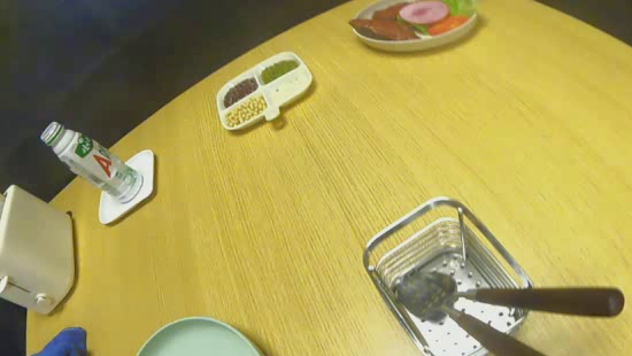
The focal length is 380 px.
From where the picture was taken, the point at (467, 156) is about 0.335 m away.
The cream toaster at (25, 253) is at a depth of 0.435 m.
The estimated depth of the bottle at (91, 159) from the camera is 0.505 m.
